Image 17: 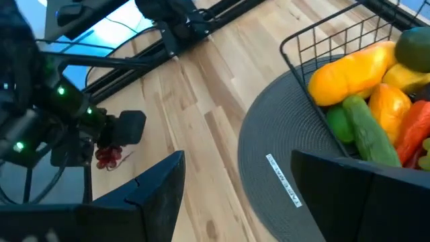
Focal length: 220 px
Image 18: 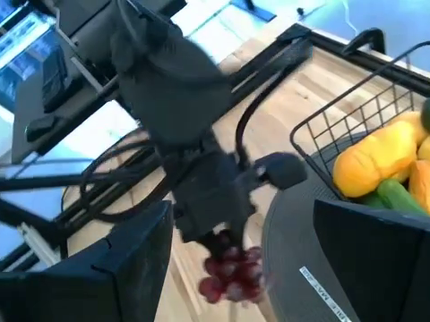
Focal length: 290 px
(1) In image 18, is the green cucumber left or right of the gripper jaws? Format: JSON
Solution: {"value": "right"}
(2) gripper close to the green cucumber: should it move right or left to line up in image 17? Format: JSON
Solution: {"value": "right"}
